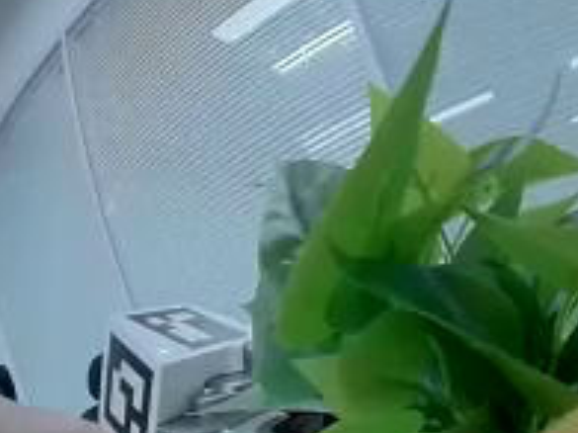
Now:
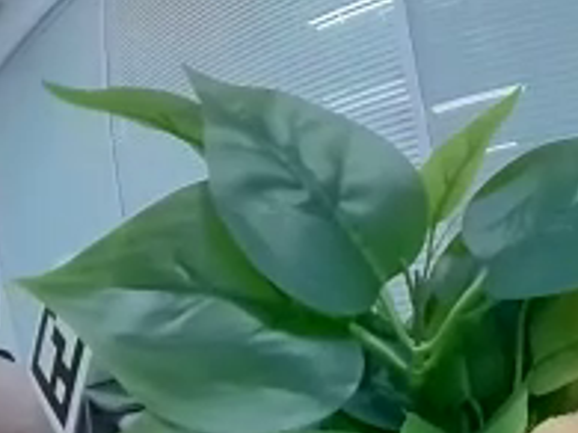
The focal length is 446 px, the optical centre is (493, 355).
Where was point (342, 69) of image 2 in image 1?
[315, 105]
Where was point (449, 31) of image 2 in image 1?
[412, 50]
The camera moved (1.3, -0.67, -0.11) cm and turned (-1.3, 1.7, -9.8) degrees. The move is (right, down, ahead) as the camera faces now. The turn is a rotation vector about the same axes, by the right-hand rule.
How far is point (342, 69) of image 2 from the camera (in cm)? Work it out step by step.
In image 1: (315, 105)
Lens distortion: too large to triangulate
Depth by eye ~ 101.2 cm
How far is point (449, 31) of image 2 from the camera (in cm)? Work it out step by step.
In image 1: (412, 50)
Lens distortion: too large to triangulate
Depth by eye ~ 94.3 cm
